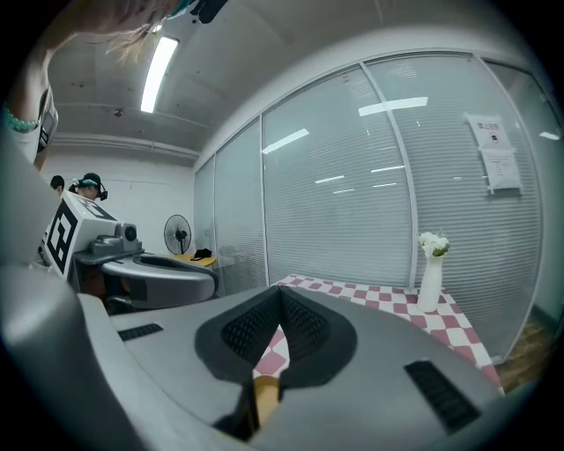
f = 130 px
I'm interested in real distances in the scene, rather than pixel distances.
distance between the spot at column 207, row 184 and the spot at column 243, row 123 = 118.4cm
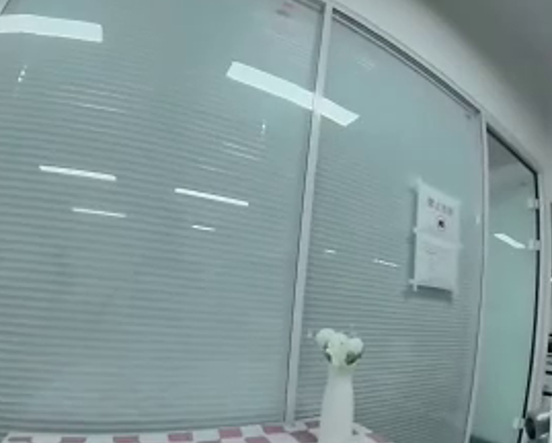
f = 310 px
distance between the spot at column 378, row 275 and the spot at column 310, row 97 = 70.7cm
